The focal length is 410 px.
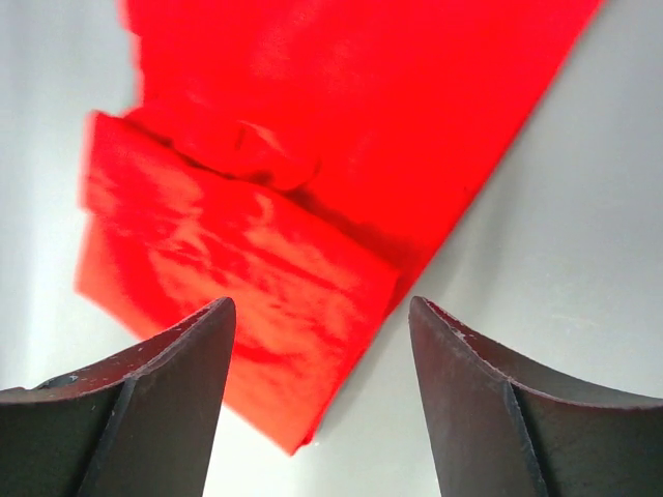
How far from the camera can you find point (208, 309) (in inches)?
4.98

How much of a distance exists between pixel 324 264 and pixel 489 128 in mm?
105

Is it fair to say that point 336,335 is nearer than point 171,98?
Yes

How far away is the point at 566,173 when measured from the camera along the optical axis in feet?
0.61

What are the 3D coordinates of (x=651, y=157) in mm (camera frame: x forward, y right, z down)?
(171, 136, -40)

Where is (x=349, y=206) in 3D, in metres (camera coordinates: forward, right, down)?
(0.224, 0.010, -0.025)

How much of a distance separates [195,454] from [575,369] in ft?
0.60

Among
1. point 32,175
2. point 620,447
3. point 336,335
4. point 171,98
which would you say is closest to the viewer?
point 620,447

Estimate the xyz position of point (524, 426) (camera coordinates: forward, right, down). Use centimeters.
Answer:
(6.4, 3.1, 2.8)

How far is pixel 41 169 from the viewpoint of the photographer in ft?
1.11

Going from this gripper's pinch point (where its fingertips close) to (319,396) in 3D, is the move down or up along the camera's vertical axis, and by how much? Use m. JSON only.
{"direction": "down", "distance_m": 0.065}

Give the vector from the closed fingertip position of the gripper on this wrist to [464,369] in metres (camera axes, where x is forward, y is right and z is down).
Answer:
(-0.058, 0.034, 0.006)

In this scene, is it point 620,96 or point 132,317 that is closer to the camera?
point 620,96

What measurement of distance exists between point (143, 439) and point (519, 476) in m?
0.07

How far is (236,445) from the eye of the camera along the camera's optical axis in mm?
305

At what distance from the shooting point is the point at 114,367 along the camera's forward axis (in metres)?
0.08

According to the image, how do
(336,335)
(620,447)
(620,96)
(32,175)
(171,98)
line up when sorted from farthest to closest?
1. (32,175)
2. (171,98)
3. (336,335)
4. (620,96)
5. (620,447)

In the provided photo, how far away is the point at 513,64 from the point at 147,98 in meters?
0.22

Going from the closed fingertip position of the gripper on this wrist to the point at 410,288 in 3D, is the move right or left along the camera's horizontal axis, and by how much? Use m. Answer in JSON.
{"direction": "right", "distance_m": 0.048}

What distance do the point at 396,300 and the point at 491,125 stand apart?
0.10 meters

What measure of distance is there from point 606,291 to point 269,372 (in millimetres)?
186

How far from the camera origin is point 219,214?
0.24 metres

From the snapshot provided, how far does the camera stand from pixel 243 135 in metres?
0.24

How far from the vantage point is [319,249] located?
21.4 cm

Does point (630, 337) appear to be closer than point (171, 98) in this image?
Yes

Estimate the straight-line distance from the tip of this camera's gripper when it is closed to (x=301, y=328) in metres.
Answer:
0.09

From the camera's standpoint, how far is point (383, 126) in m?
0.21
